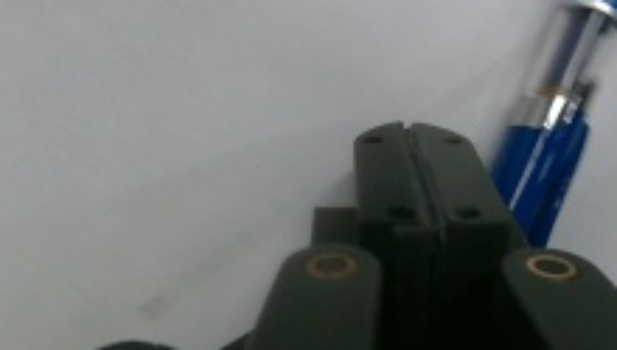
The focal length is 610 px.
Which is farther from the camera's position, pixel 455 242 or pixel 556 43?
pixel 556 43

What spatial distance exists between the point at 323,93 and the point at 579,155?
46mm

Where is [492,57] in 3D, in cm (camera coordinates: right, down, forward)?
(3.3, -2.1, 10.8)

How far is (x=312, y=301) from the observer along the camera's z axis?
0.07 m

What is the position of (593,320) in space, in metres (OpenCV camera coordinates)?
(0.032, 0.016, 0.065)

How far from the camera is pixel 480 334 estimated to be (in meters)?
0.08

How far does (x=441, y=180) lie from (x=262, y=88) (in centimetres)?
3.8

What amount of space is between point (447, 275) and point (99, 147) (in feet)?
0.20

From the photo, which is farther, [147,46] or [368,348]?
[147,46]

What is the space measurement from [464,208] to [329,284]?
0.069 ft

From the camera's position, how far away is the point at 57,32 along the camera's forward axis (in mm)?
107

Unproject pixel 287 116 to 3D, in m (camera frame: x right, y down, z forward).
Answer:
(-0.003, -0.010, 0.107)

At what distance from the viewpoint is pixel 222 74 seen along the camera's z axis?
10.7 centimetres

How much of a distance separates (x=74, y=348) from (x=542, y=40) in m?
0.10

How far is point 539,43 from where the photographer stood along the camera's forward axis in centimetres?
10.9

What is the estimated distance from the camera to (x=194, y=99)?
0.11 m

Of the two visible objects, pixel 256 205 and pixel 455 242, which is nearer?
pixel 455 242

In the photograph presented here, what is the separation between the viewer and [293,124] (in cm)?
10.7

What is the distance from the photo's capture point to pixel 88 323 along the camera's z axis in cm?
10.4

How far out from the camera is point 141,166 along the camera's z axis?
10.6 centimetres
